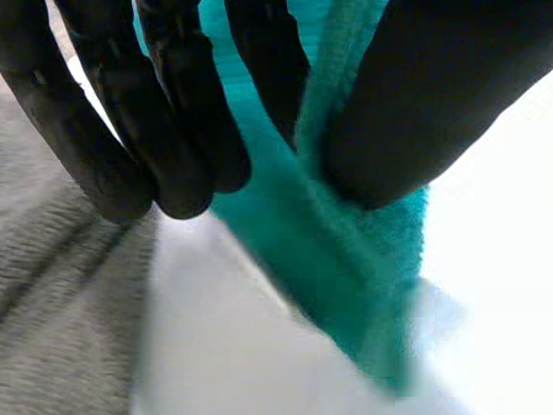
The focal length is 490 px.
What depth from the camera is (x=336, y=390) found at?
0.149 metres

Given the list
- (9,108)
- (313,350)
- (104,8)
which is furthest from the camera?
(9,108)

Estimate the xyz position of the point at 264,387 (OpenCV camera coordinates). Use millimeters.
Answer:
(-4, 57, 150)

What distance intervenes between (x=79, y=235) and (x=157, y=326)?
46 mm

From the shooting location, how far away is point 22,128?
0.746 ft

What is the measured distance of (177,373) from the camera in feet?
0.507

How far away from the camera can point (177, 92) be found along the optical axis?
0.437 feet

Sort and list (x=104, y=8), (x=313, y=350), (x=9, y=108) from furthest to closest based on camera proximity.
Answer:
(x=9, y=108)
(x=313, y=350)
(x=104, y=8)

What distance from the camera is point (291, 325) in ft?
0.529

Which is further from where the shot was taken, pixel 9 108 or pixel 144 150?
pixel 9 108

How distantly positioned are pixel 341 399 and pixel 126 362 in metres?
0.070

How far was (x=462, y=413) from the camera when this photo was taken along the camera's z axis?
0.144 m

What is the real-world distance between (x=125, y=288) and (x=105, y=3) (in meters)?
0.097

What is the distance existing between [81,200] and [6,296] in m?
0.044

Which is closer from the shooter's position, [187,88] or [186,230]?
[187,88]

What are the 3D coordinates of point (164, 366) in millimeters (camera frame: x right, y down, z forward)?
(-37, 53, 156)

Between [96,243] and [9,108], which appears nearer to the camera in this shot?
[96,243]

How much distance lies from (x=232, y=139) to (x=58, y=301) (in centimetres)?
8.5

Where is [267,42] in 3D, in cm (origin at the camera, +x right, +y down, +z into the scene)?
(-0.3, -4.9, 14.5)

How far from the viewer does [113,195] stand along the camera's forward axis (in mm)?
117

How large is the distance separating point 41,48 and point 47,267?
0.084 m

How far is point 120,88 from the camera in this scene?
11.9 cm

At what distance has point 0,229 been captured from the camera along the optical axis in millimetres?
165
